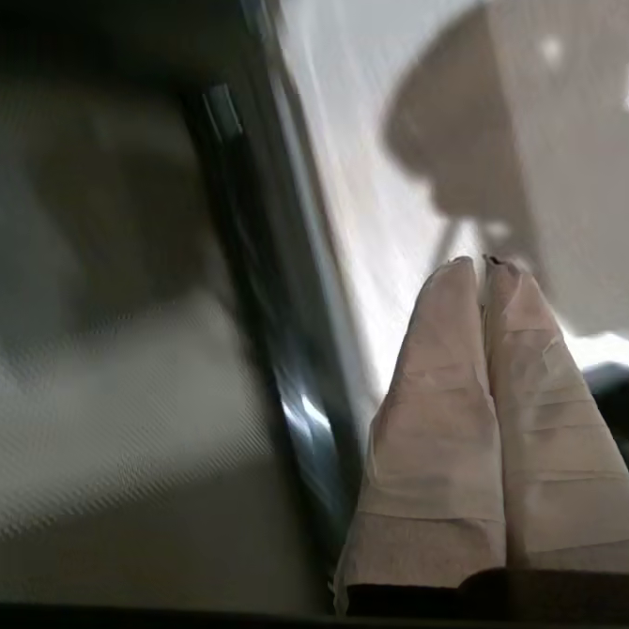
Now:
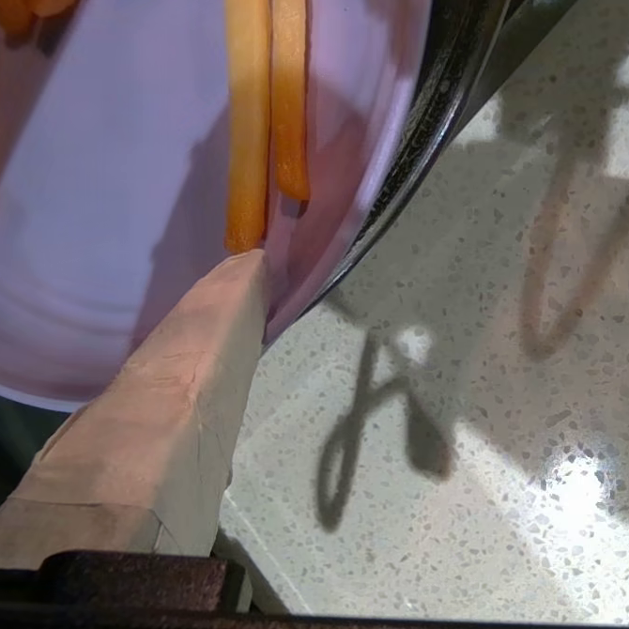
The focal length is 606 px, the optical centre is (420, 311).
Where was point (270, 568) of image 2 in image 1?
[319, 108]
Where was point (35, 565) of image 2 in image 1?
on the gripper
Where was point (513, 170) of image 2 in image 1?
out of view
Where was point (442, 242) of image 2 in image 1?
out of view
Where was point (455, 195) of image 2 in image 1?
out of view
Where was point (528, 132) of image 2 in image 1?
out of view
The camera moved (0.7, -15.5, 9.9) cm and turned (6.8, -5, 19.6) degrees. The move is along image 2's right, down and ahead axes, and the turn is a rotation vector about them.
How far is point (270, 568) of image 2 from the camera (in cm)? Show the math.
Match in image 1: (319, 108)
Lens distortion: small
Without the rotation = (319, 108) rotated by (-6.8, 5, -19.6) degrees = (326, 221)
Parallax in y = 221 - 568 = -347 px
Pixels from centre = 221 - 311 = -90 px
Depth = (focal length * move down - pixels from centre * move ahead) / parallax = (606 * (-15.5) - (-90) * 9.9) / (-347) = (-9393 - (-891)) / (-347) = -8502 / (-347) = 24.5 cm
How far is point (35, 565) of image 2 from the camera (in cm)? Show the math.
Match in image 1: it moves with the camera, so can't triangulate
Depth by eye ~ 6.3 cm
